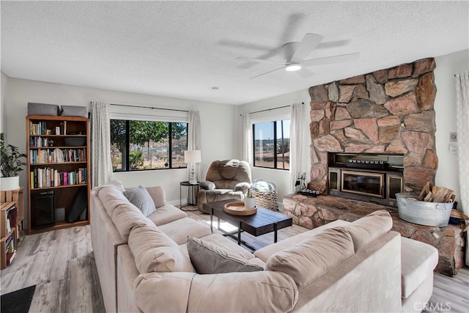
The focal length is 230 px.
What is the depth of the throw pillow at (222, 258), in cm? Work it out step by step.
Edge pixels: (186, 240), (263, 269)
Real span: about 42.6 cm
Apparent span = sqrt((263 - 186)^2 + (269 - 240)^2) = 82 px
Depth = focal length * real span / apparent span = 230 * 42.6 / 82 = 119.5 cm
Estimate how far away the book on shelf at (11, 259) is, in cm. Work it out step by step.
Edge pixels: (15, 250), (7, 265)
Real span: about 19.7 cm
Apparent span = sqrt((15 - 7)^2 + (265 - 250)^2) = 17 px
Depth = focal length * real span / apparent span = 230 * 19.7 / 17 = 266.5 cm
